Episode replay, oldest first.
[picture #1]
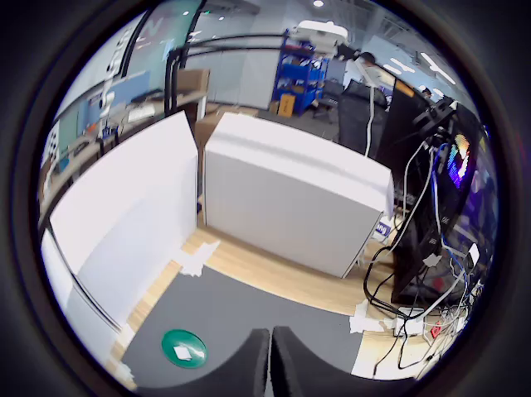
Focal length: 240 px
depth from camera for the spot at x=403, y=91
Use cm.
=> Approx. 42.7 centimetres
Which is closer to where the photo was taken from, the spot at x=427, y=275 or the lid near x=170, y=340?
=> The lid near x=170, y=340
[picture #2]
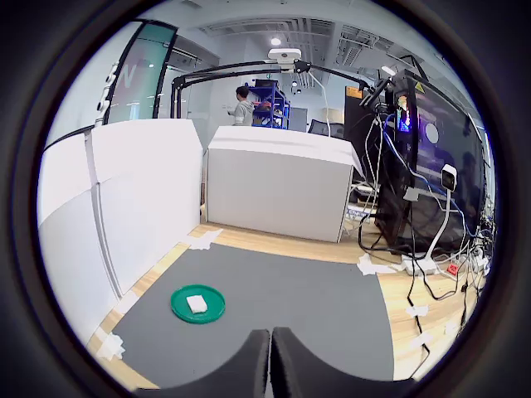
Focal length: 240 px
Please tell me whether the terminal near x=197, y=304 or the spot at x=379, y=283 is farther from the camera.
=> The spot at x=379, y=283
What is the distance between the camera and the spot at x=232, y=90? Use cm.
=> Approx. 420.4 centimetres
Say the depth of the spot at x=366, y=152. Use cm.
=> Approx. 58.6 centimetres
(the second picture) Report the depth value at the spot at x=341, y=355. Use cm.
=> Approx. 21.5 centimetres
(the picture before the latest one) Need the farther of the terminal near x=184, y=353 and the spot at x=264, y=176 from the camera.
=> The spot at x=264, y=176
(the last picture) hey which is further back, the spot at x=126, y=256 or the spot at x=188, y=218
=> The spot at x=188, y=218
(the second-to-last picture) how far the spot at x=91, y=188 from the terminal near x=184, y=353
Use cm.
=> Approx. 28.6 centimetres
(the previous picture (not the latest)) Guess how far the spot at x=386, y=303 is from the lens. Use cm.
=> Approx. 39.6 centimetres
